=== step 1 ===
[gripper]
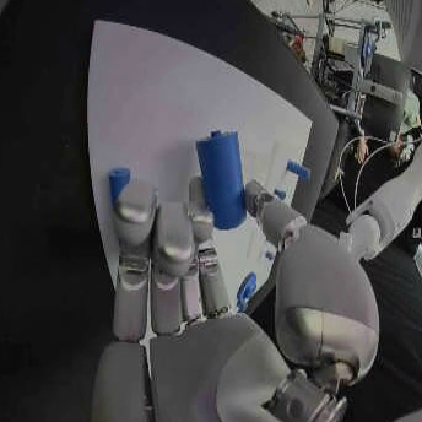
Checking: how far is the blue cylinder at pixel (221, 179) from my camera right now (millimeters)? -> 120 millimetres.
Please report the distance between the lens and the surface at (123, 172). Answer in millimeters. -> 100 millimetres.
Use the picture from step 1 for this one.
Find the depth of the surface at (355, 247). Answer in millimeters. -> 300 millimetres.
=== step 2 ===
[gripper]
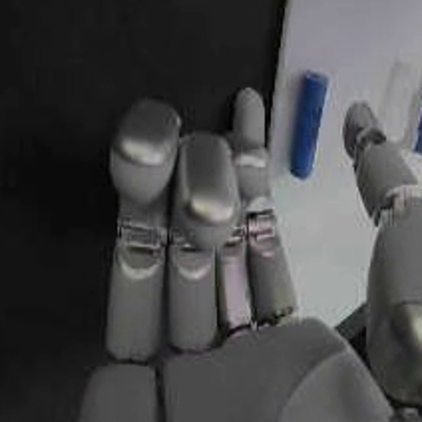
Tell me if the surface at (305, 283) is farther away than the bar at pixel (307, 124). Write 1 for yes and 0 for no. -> 1
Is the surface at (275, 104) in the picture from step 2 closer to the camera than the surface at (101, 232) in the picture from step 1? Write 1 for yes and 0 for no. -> 0
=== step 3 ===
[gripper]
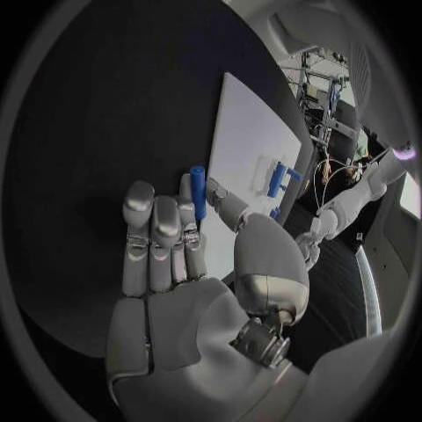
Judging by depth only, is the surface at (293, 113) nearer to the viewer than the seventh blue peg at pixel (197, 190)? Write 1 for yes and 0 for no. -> 0
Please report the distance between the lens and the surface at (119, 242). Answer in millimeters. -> 109 millimetres.
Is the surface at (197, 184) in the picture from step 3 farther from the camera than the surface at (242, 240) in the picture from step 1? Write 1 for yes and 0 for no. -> 0
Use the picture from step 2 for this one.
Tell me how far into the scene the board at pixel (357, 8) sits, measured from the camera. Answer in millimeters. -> 124 millimetres.
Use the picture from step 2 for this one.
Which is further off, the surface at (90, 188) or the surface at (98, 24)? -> The surface at (90, 188).
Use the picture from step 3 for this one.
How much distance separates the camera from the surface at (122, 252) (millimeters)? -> 117 millimetres.
